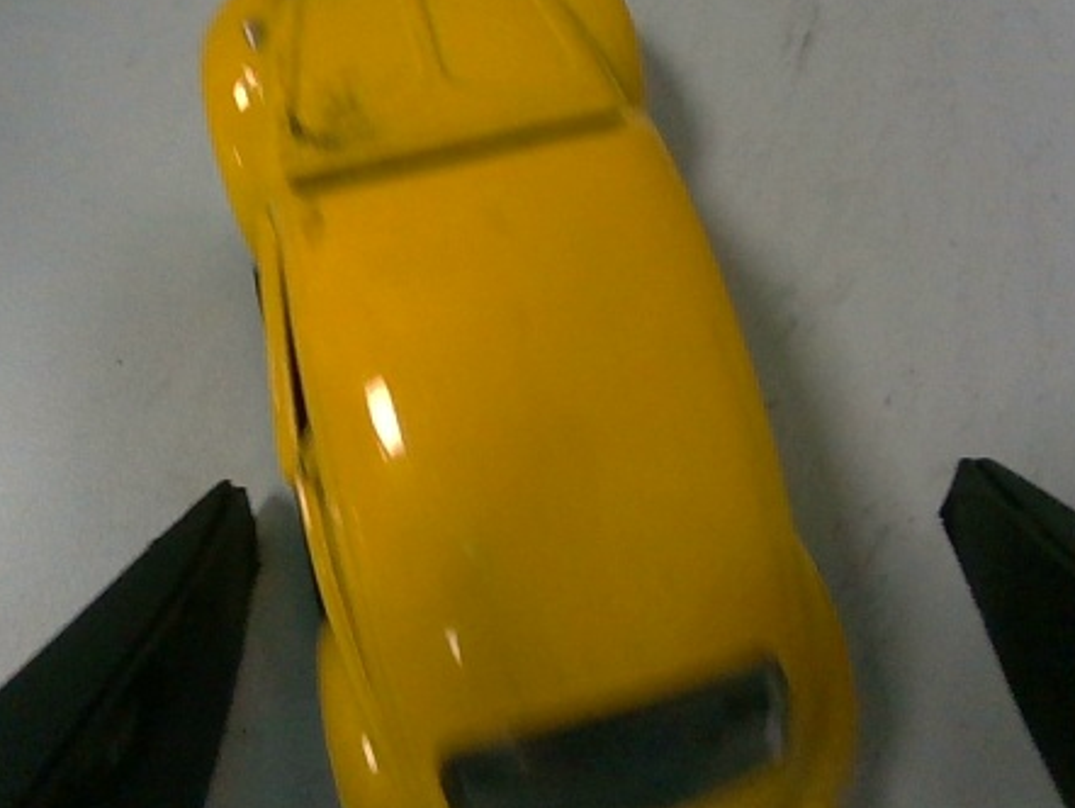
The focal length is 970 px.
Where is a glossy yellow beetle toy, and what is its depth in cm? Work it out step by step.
Pixel: (516, 419)
Endpoints: (280, 465), (755, 373)
Size in the image = √((755 − 280)² + (465 − 373)²) = 484 px
Physical size ≈ 4.4 cm
Depth = focal length × physical size ÷ size in the image = 970 × 4.4 ÷ 484 = 8.8 cm
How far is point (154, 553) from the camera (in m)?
0.085
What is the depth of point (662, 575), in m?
0.078
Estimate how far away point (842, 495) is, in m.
0.113
